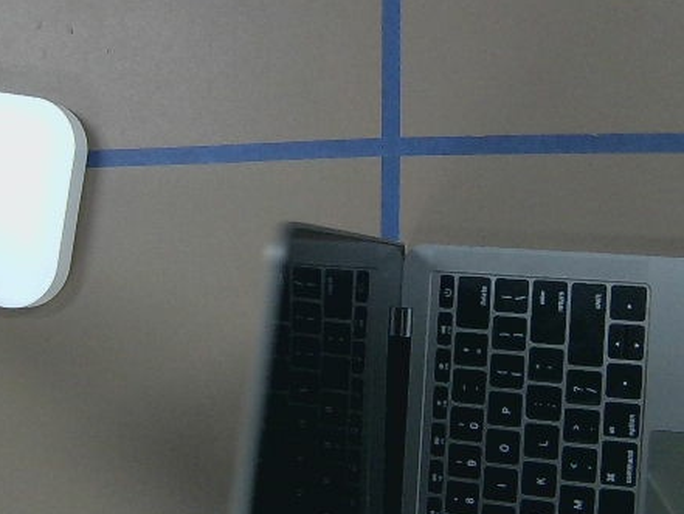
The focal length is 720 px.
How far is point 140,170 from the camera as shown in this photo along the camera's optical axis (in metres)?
0.406

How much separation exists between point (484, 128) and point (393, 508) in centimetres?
19.7

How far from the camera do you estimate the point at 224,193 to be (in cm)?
39.8

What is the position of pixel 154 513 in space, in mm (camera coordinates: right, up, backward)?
(-105, -144, -403)

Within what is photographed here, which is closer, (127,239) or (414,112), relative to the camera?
(414,112)

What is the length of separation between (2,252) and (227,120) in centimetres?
14.6

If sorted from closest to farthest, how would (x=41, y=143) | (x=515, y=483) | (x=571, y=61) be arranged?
(x=515, y=483) → (x=571, y=61) → (x=41, y=143)

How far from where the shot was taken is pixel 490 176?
0.374 meters

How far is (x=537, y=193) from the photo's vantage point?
1.216ft

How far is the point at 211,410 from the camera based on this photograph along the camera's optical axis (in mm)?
398

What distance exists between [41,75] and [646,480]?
15.19 inches

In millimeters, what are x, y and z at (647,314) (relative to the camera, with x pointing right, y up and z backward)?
(140, -26, -331)

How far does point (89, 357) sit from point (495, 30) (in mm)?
286

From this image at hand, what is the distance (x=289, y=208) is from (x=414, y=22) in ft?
0.391

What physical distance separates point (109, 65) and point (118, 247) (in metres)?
0.104

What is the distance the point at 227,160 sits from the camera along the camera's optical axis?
1.306ft

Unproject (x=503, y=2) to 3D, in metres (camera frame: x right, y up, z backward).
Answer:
(0.084, 0.132, -0.375)

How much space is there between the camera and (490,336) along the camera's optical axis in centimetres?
34.1

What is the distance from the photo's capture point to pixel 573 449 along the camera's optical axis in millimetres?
333

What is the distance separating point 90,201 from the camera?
0.411 metres

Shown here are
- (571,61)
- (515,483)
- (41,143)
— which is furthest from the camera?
(41,143)

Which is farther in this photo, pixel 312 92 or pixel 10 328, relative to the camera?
pixel 10 328

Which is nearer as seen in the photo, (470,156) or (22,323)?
(470,156)
